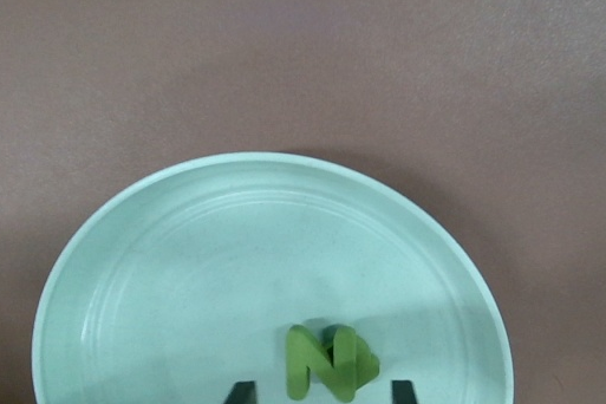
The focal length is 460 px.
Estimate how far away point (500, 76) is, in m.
0.181
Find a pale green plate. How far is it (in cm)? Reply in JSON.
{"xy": [174, 298], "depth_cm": 20.1}
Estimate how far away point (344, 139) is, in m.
0.189
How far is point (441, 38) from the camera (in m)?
0.179
